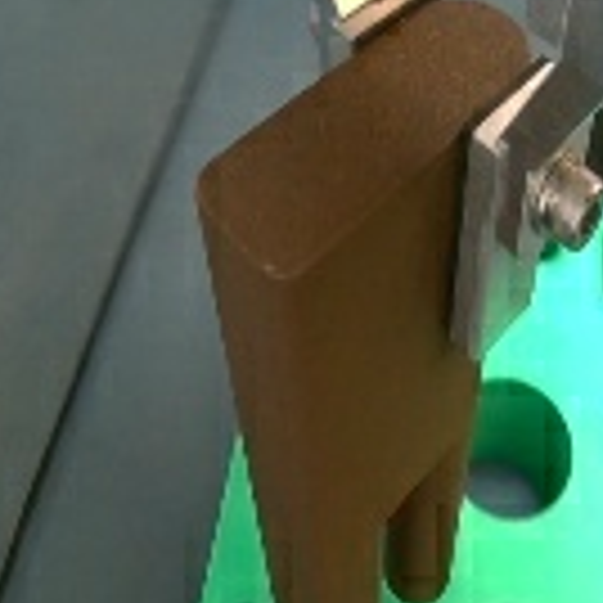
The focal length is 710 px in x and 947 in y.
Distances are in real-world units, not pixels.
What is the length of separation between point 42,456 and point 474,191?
0.949 feet

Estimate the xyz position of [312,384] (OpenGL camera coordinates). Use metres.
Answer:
(0.002, -0.011, -0.125)

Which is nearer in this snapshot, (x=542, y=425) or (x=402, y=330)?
(x=402, y=330)

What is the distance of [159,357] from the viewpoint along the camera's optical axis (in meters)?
0.387

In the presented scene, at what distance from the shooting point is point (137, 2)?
0.483 meters

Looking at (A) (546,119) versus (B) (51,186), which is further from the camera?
(B) (51,186)

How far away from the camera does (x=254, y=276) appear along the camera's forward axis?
0.114 m

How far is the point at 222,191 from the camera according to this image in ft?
0.386

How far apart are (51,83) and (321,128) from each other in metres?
0.328

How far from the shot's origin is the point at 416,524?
199 millimetres

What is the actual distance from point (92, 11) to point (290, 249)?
0.378 metres

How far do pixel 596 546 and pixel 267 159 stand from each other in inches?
7.85

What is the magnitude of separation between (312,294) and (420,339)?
1.43 inches

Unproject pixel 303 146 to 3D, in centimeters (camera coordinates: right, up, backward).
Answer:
(0.1, 1.9, -12.1)

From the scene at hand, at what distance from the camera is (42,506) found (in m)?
0.348

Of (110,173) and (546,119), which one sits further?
(110,173)

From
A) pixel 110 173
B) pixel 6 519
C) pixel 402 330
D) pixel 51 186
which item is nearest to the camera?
pixel 402 330

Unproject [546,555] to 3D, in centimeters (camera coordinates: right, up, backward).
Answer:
(9.4, -7.3, -25.5)

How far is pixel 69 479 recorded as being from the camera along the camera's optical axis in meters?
0.355

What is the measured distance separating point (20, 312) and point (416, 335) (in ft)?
0.910

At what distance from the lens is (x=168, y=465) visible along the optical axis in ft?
1.157

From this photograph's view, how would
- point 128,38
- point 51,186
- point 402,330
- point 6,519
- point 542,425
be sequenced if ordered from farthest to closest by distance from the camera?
point 128,38 > point 51,186 > point 6,519 > point 542,425 > point 402,330

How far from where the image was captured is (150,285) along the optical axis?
414mm
